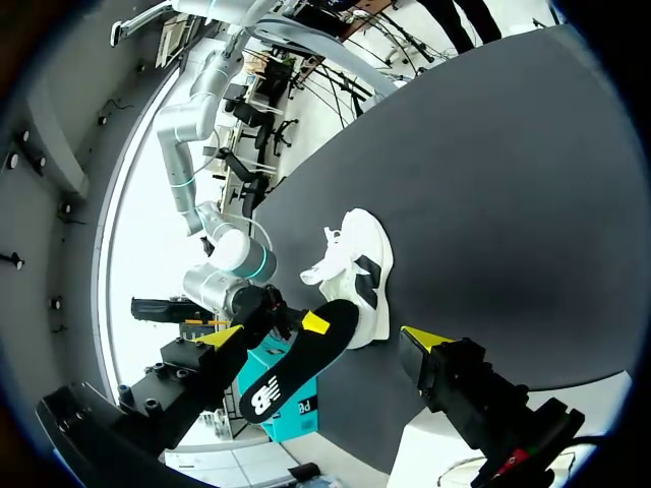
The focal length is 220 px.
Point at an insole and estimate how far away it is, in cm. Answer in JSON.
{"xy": [321, 340], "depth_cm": 30.7}
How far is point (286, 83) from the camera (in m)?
3.553
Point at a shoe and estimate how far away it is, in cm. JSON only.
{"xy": [353, 269], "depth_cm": 39.3}
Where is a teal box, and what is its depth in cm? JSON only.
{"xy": [295, 421], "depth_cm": 49.3}
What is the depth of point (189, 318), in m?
2.112
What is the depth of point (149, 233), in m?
2.462
